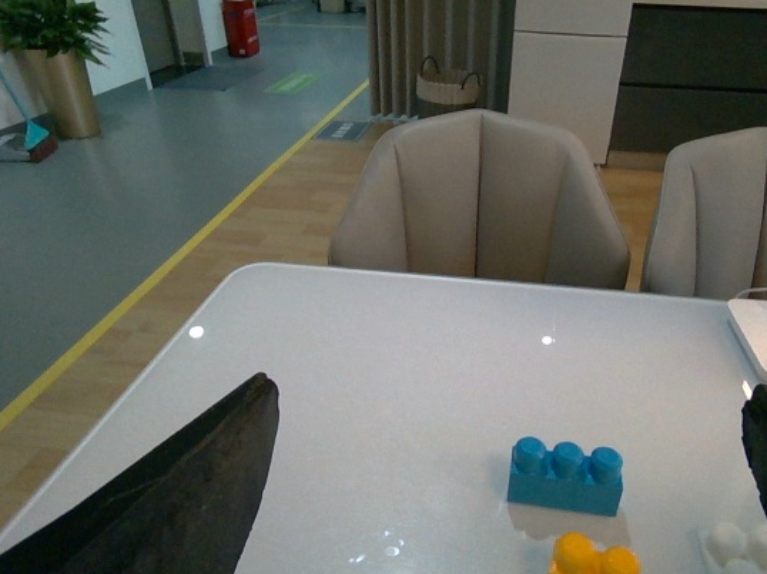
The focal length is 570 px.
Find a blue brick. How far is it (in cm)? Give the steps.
Location: (562, 477)
Edges: (511, 468), (621, 483)
Apparent size = √((621 - 511)² + (483 - 468)²) = 111 px
Actual size ≈ 9.2 cm
Distance = focal length × actual size / apparent size = 570 × 9.2 / 111 = 47.2 cm
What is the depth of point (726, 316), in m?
0.791
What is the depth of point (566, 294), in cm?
83.7
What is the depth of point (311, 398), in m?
0.628
